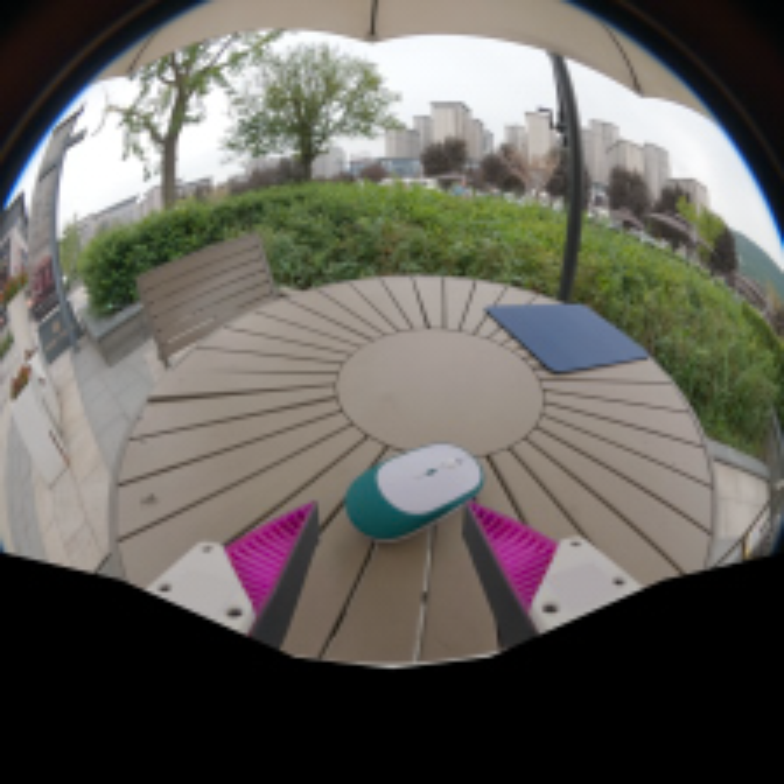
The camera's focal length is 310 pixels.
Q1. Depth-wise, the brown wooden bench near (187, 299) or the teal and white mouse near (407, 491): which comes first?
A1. teal and white mouse

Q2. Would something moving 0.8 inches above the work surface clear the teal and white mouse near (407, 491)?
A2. nope

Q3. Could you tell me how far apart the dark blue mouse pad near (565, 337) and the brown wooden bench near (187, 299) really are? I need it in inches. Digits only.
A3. 38.7

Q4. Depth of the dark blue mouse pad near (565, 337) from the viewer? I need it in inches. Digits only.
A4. 16.4

